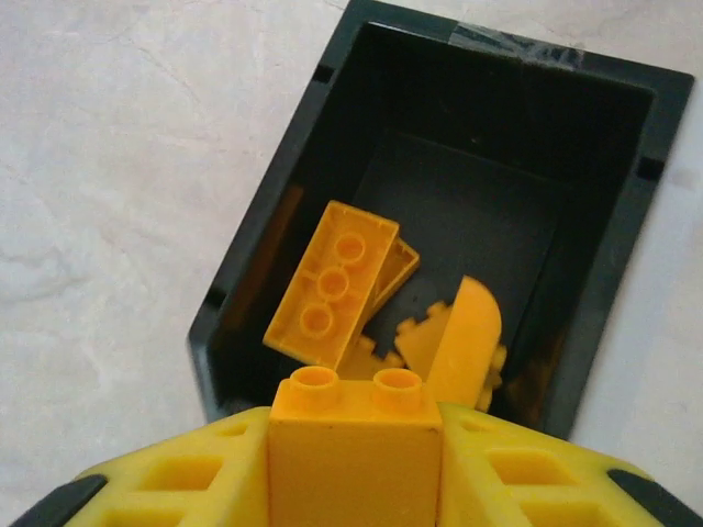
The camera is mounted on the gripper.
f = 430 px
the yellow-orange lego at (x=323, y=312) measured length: 6.4 cm.
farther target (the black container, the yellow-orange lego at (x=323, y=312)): The black container.
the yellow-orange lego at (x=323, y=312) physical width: 3.2 cm.
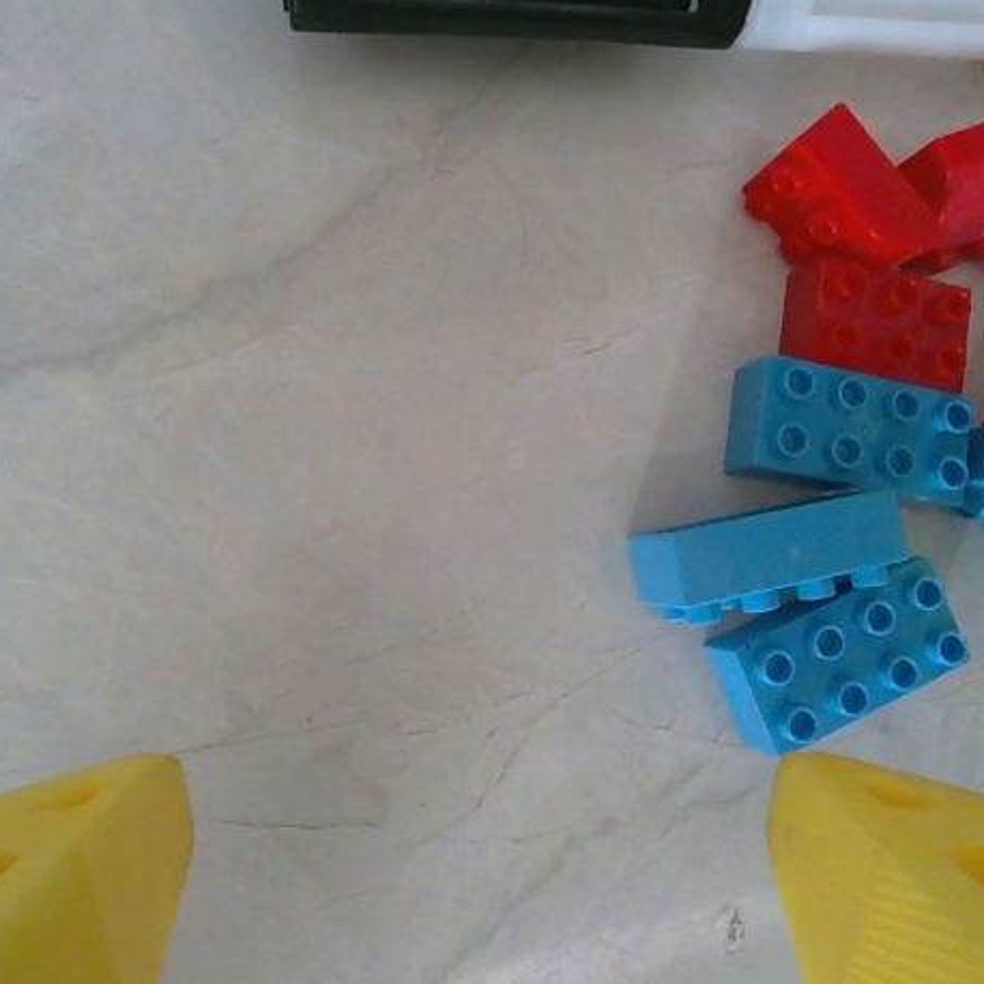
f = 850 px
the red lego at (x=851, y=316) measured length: 5.2 cm.
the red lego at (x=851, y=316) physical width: 3.0 cm.
